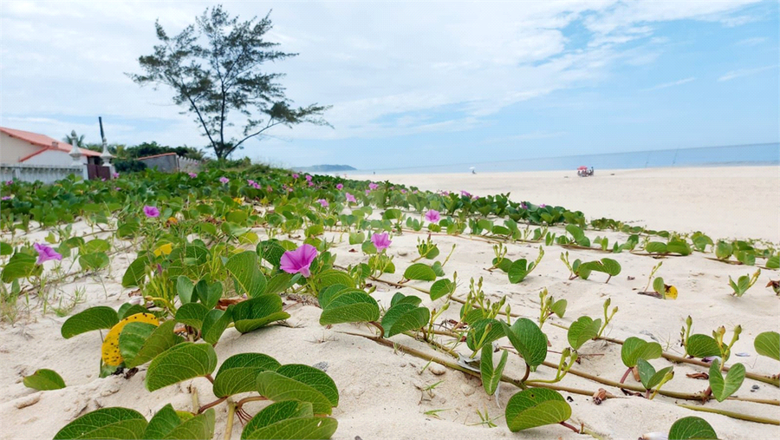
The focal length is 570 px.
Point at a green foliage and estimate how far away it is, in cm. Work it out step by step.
Location: (536, 409)
Edges: (504, 414), (568, 403)
Apparent size = √((568 - 504)² + (414 - 403)²) = 65 px
Actual size ≈ 6.2 cm
Distance from the camera = focal length × actual size / apparent size = 570 × 6.2 / 65 = 54.4 cm
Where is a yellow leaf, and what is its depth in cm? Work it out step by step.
Location: (113, 338)
Edges: (102, 357), (145, 313)
Apparent size = √((145 - 102)² + (357 - 313)²) = 62 px
Actual size ≈ 7.1 cm
Distance from the camera = focal length × actual size / apparent size = 570 × 7.1 / 62 = 65.3 cm
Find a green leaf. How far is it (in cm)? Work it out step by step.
Location: (291, 391)
Edges: (256, 378), (332, 406)
Apparent size = √((332 - 256)² + (406 - 378)²) = 81 px
Actual size ≈ 7.2 cm
Distance from the camera = focal length × actual size / apparent size = 570 × 7.2 / 81 = 50.7 cm
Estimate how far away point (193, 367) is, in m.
0.55
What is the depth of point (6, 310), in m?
0.91
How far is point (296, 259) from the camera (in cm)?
85.7
